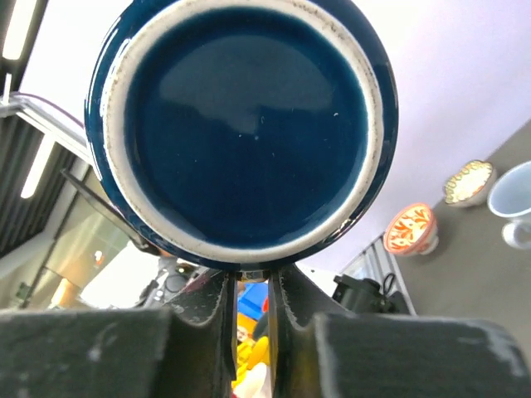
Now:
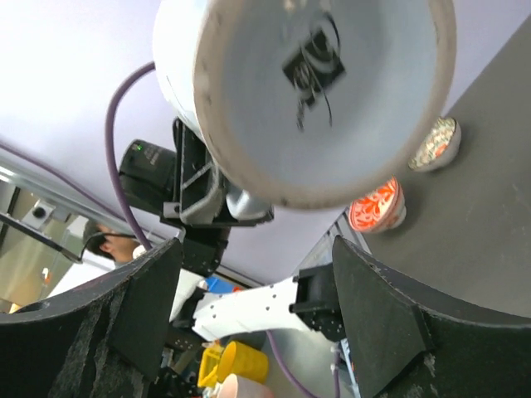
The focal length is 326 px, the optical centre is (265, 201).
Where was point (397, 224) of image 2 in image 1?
[428, 251]
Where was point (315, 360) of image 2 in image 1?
hidden
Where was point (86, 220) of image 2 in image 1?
hidden
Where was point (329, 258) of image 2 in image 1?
[362, 275]
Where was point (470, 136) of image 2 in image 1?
hidden
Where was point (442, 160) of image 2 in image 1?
[476, 198]
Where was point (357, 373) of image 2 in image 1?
on the gripper
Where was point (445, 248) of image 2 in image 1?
[467, 277]
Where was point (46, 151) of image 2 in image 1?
hidden
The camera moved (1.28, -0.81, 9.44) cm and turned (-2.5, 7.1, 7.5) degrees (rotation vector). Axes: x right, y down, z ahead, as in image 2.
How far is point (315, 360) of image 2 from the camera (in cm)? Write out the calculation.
In image 1: hidden, so can't triangulate
Depth by eye ≈ 59.0 cm
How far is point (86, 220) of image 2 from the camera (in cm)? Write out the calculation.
In image 1: hidden, so can't triangulate
Depth by eye ≈ 74.7 cm
